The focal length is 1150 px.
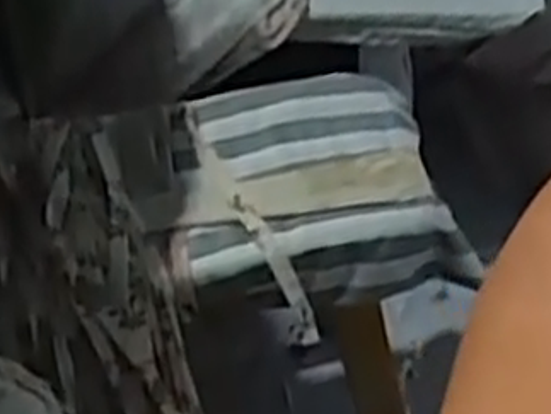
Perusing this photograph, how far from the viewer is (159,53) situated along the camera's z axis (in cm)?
101.6

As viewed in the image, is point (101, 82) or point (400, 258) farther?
point (101, 82)

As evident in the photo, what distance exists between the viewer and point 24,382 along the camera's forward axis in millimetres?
612

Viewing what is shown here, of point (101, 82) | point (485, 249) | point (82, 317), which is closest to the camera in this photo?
point (82, 317)

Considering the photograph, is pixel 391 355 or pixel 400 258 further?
pixel 391 355

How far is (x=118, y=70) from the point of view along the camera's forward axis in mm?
1009

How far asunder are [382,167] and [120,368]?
23.9 centimetres

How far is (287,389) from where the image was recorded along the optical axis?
1.232 meters

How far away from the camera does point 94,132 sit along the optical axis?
0.873 m

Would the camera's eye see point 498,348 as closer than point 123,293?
Yes

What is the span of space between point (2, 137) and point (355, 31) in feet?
1.222

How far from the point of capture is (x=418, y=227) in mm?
828

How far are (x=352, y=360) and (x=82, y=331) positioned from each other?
508mm

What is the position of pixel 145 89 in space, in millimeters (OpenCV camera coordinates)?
(-116, -105, 1038)

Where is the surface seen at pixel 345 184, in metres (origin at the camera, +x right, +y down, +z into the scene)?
(0.051, -0.016, 0.839)

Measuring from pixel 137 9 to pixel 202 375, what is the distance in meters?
0.462

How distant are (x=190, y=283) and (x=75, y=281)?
0.261 ft

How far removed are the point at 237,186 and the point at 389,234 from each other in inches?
4.57

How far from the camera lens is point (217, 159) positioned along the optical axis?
85.9 cm

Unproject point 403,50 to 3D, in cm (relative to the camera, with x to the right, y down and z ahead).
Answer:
(12.3, -15.0, 109.9)

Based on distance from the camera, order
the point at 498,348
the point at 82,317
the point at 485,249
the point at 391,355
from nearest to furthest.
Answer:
the point at 498,348, the point at 82,317, the point at 391,355, the point at 485,249

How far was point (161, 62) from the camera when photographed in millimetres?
1019

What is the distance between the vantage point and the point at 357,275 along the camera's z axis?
0.832 meters
